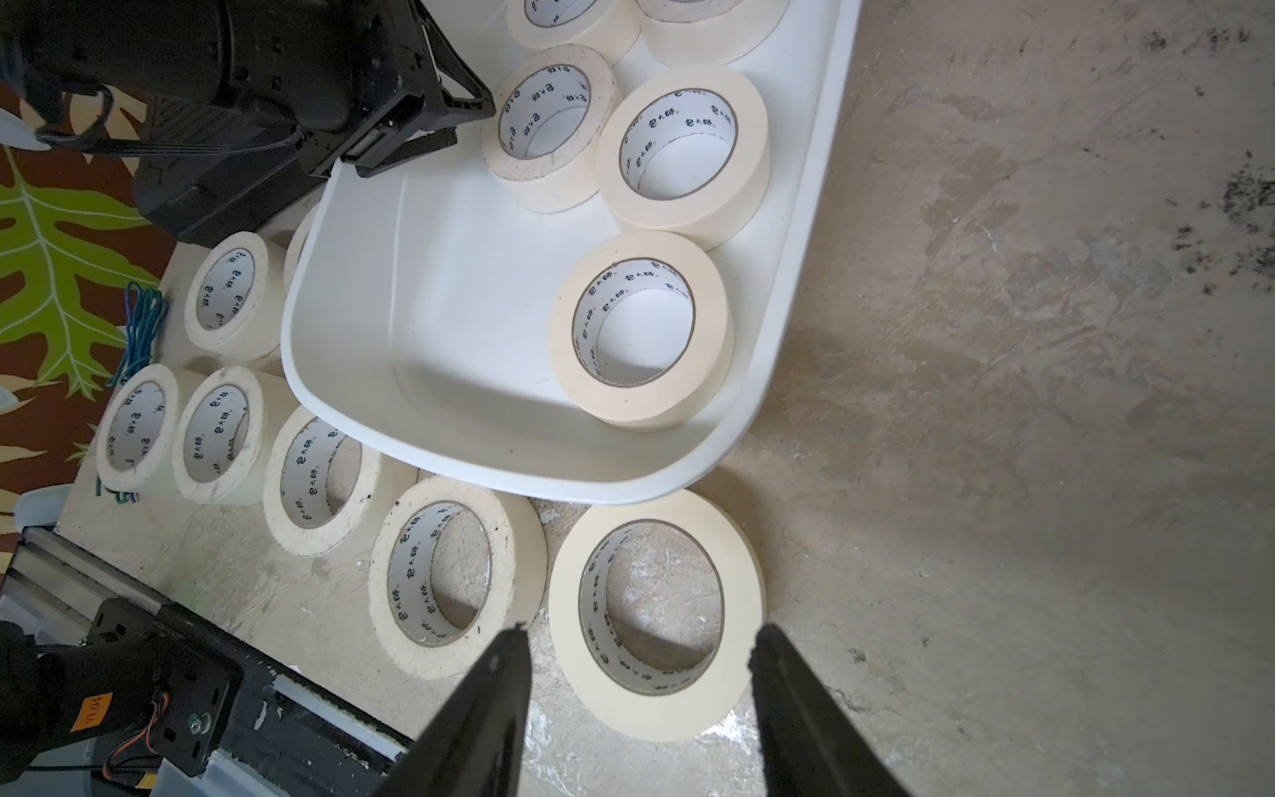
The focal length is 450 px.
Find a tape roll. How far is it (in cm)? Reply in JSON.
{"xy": [657, 704], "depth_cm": 22.3}
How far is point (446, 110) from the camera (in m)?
0.250
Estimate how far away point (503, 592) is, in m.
0.263
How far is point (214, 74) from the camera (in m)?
0.186
